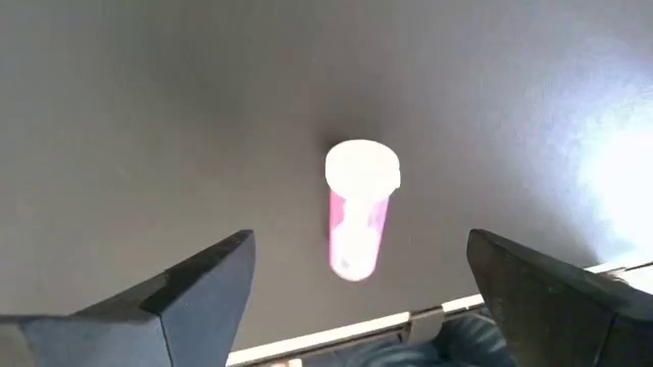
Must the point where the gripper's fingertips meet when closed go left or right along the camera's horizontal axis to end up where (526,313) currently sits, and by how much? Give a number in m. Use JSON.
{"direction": "right", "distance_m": 0.036}

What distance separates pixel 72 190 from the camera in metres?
0.117

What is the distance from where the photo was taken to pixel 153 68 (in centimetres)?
9.7

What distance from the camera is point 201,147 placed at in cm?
11.8

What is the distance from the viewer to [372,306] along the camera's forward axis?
0.763 ft

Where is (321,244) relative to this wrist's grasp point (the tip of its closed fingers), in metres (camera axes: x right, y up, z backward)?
(-0.014, -0.011, -0.063)

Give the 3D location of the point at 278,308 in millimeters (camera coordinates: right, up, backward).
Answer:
(-32, -75, -204)

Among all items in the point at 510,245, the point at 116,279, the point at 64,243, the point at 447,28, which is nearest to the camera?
the point at 510,245

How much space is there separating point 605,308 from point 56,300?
200mm

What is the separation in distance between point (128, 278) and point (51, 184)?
0.060m

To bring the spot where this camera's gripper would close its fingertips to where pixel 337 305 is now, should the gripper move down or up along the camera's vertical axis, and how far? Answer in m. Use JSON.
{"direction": "down", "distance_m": 0.060}

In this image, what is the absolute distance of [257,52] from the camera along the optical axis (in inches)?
4.00

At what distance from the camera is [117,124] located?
0.106m

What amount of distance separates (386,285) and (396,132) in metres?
0.121

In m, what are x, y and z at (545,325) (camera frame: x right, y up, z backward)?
(0.047, -0.030, -0.071)

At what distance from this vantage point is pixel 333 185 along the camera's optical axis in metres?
0.121

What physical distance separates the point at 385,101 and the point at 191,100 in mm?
68

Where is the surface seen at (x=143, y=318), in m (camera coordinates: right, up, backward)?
(-0.031, -0.022, -0.055)

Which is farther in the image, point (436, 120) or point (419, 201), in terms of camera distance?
point (419, 201)

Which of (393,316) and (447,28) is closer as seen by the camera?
(447,28)

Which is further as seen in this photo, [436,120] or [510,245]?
[436,120]

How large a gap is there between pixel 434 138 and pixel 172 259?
130 millimetres

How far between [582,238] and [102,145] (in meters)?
0.296

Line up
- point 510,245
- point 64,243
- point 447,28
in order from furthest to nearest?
1. point 64,243
2. point 447,28
3. point 510,245

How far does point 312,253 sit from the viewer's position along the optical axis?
17.6 cm

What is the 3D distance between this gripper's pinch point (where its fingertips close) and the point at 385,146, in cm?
4.8

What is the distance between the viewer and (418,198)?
0.544 feet
